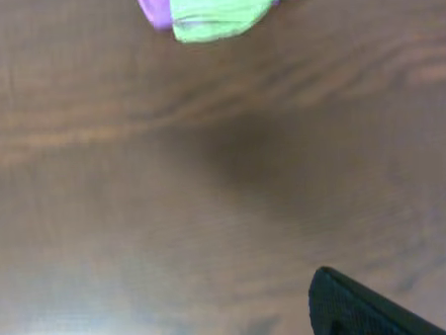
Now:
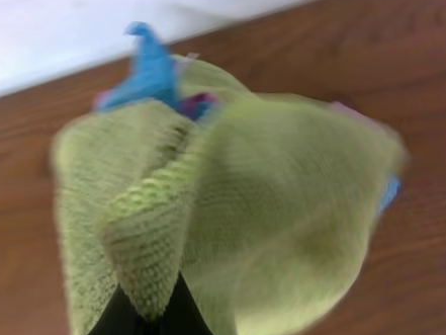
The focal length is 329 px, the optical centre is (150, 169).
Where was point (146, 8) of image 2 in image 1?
out of view
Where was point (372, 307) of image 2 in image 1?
[332, 21]
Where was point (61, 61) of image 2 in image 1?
out of view
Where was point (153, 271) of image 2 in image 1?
moved
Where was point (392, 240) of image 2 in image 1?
out of view
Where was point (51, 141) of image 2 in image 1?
out of view
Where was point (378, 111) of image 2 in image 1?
out of view
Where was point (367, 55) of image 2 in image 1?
out of view
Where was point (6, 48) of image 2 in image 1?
out of view
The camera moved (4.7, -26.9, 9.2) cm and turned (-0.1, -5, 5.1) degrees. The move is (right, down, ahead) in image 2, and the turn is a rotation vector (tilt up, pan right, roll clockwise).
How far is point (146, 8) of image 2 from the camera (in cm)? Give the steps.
Match in image 1: out of view, so can't triangulate
Estimated depth ~ 30.8 cm
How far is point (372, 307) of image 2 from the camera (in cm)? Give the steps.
Match in image 1: (332, 21)
Lens distortion: small
Without the rotation = (332, 21) rotated by (0.1, 5, -5.1) degrees = (357, -5)
Disparity in y = -5 - 307 = -312 px
Pixels from centre = -5 - 169 = -174 px
Depth = (focal length * move down - pixels from centre * move ahead) / disparity = (329 * (-26.9) - (-174) * 9.2) / (-312) = (-8850.1 - (-1600.8)) / (-312) = -7249.3 / (-312) = 23.2 cm
